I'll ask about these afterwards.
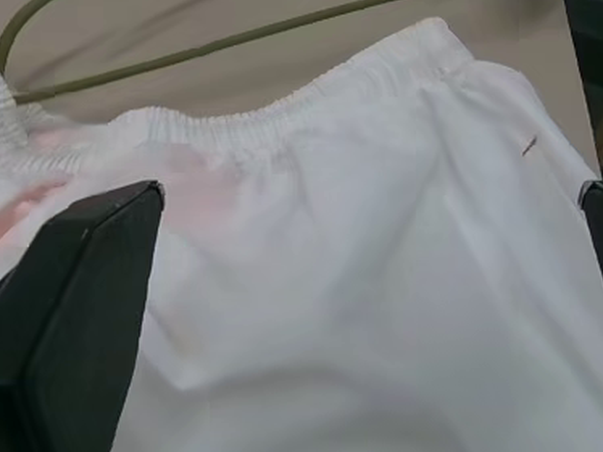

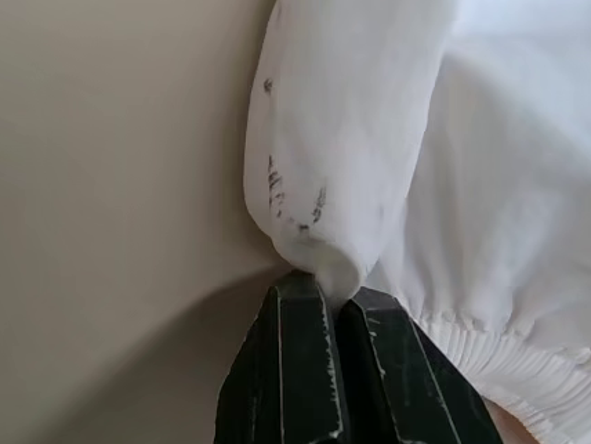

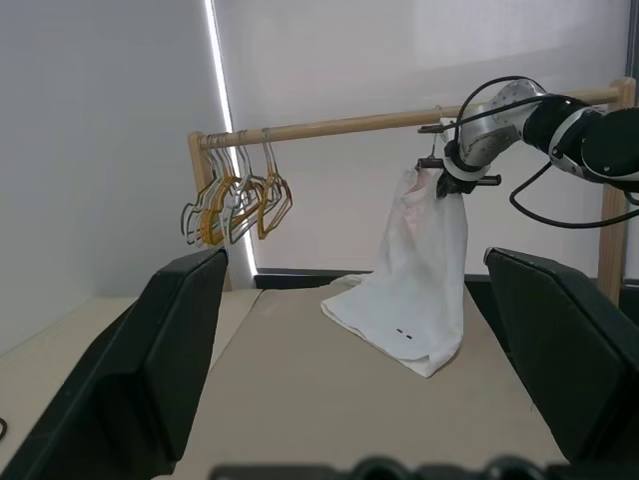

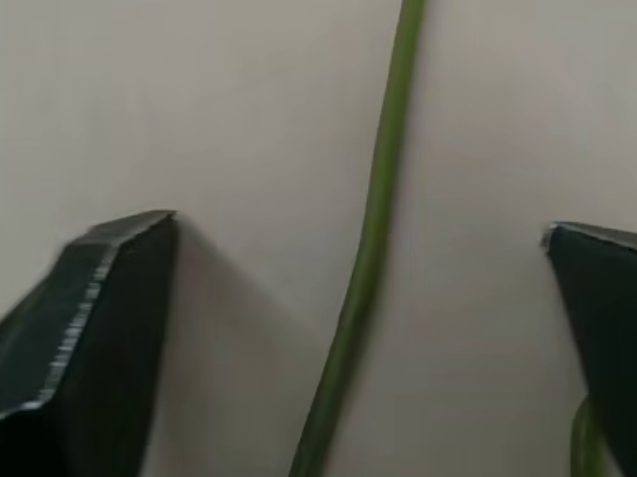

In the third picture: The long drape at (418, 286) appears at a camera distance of 0.66 m.
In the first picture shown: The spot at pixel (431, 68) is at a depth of 0.25 m.
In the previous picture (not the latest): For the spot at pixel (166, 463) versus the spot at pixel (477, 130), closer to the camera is the spot at pixel (166, 463).
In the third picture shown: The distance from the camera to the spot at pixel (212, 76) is 1.29 m.
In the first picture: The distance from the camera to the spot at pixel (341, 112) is 0.24 m.
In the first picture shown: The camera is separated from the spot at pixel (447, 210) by 0.22 m.
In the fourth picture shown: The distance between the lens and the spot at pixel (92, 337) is 0.06 m.
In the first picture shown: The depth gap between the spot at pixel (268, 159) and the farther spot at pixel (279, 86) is 0.04 m.
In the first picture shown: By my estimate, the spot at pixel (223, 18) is 0.30 m from the camera.
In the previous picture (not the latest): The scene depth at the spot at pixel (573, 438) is 0.07 m.
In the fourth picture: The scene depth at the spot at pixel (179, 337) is 0.10 m.
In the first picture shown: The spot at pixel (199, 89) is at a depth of 0.27 m.
